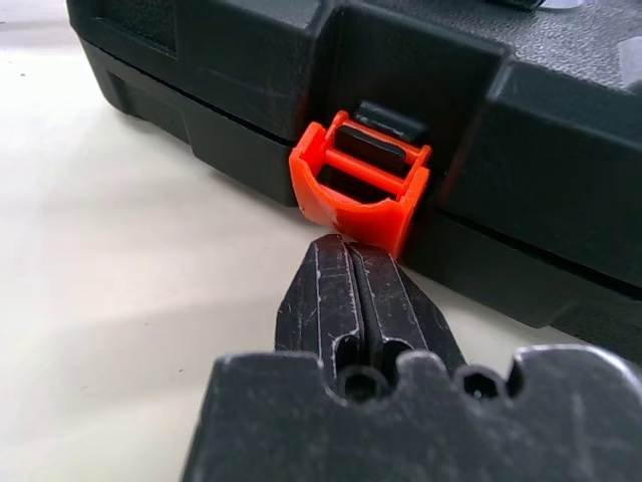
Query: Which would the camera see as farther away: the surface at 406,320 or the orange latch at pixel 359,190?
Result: the orange latch at pixel 359,190
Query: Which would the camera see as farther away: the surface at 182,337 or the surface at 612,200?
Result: the surface at 182,337
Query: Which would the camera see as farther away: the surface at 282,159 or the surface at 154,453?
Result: the surface at 282,159
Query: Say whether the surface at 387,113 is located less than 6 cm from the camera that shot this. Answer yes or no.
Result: no
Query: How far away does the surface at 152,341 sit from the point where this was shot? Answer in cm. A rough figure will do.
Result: approximately 9 cm
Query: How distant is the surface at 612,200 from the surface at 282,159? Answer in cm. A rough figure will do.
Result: approximately 7 cm
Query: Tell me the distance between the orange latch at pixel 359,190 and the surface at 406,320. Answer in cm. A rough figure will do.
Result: approximately 4 cm
